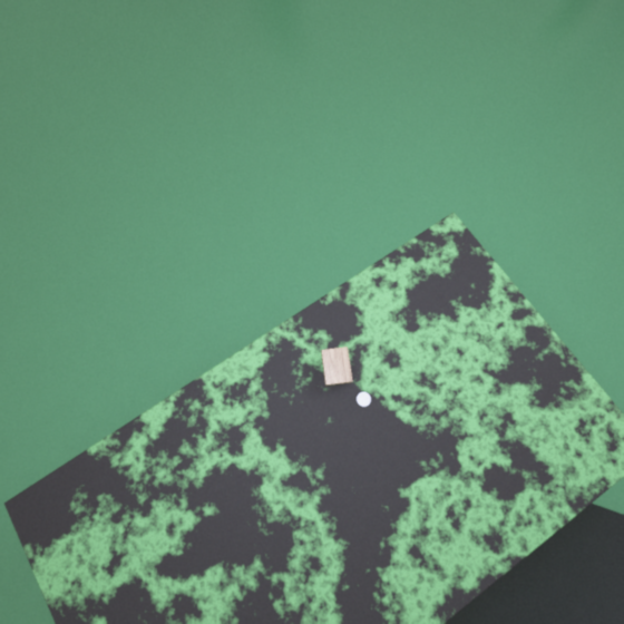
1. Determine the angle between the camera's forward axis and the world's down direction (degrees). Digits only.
14
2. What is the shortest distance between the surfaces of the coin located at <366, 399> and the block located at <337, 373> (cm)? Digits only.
2
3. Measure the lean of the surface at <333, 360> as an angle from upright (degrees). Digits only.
90
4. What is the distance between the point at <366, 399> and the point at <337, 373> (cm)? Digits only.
7
